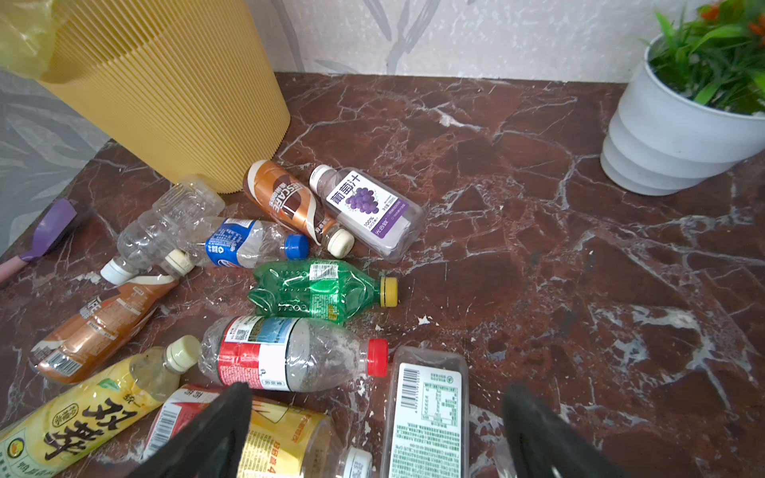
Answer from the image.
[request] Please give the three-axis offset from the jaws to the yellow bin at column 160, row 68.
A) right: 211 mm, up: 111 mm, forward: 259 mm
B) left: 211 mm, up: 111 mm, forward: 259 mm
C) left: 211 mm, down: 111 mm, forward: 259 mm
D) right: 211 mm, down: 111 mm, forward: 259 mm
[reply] B
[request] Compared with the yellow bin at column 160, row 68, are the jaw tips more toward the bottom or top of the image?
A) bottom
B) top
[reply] A
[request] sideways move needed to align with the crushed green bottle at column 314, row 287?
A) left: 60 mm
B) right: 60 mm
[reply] A
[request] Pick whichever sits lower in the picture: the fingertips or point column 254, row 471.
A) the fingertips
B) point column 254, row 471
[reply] B
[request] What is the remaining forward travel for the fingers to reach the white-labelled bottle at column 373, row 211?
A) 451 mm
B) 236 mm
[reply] B
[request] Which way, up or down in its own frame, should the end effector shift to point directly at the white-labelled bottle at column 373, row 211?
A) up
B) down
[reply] B
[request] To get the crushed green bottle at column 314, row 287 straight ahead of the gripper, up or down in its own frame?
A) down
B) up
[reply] A
